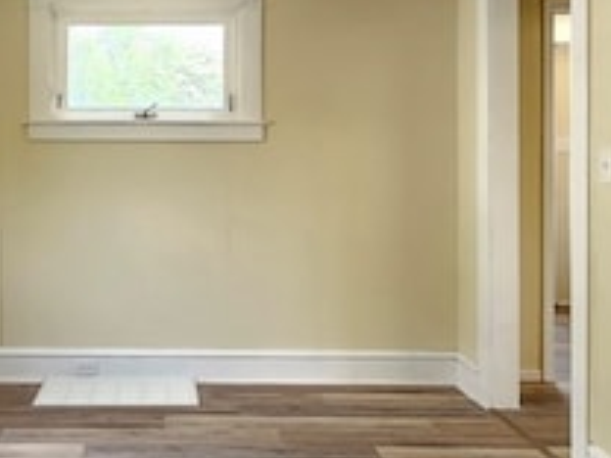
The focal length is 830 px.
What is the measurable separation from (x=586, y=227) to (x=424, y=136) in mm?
1430

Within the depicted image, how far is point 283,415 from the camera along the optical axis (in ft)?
13.1

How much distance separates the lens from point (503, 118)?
4.22 metres

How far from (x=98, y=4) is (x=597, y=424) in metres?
2.95

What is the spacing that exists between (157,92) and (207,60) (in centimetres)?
32

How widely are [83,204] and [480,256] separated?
6.61 ft

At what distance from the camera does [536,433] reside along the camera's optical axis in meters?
4.01

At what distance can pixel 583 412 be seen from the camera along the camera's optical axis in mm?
3386

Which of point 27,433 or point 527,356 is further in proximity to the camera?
point 527,356

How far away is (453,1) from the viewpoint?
4.50 metres

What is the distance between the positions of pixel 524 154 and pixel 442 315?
95cm

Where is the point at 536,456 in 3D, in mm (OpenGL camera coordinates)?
(891, -917, -3704)

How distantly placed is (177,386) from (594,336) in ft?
6.62

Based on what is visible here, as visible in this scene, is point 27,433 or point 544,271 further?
point 544,271

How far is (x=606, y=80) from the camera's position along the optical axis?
3112mm

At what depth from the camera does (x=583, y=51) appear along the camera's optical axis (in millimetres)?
3217

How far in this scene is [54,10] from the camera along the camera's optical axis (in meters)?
4.13

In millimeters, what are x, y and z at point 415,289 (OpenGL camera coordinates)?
(538, -309, -4611)

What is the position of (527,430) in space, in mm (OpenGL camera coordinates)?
(939, -887, -4043)

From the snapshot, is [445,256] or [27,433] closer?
[27,433]

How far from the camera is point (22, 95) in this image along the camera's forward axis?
4128 mm
